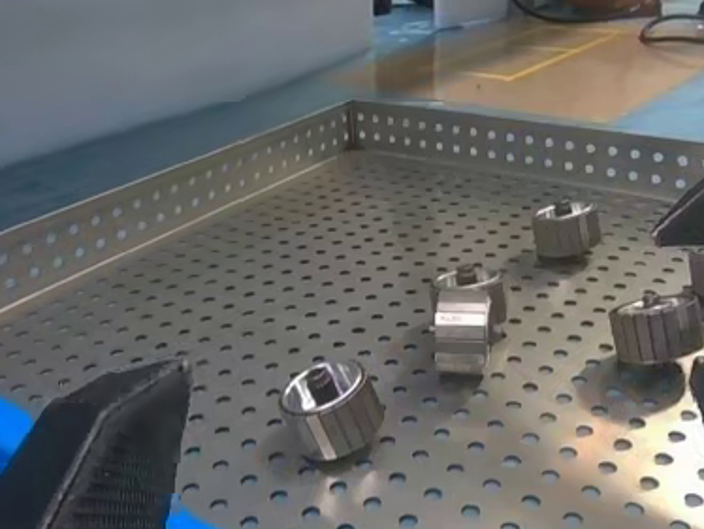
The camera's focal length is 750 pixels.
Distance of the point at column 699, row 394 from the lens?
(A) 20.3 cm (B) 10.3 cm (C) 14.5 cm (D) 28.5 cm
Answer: (B)
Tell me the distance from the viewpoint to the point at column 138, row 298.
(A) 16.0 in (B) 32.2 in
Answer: (A)
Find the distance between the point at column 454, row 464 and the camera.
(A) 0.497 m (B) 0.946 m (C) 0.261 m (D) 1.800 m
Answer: (C)
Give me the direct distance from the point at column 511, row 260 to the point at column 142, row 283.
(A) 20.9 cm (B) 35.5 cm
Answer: (A)
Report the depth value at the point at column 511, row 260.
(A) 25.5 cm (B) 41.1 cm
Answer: (B)
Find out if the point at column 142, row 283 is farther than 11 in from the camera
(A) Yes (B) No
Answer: (A)
